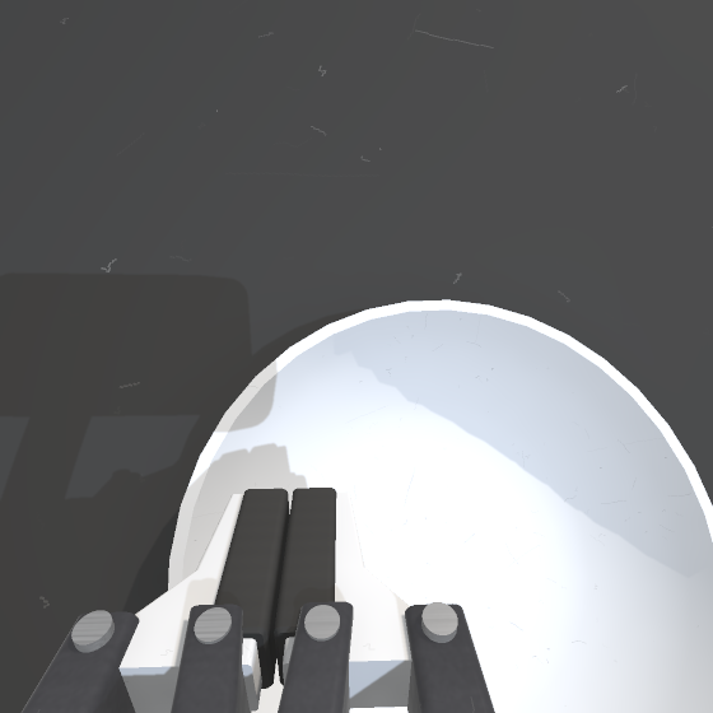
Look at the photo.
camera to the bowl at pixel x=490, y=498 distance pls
13.6 centimeters
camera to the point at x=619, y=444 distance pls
12.8 centimeters
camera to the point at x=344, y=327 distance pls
12.2 centimeters
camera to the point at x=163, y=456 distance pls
13.6 centimeters
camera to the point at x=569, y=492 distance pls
13.5 centimeters
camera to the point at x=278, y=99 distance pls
17.9 centimeters
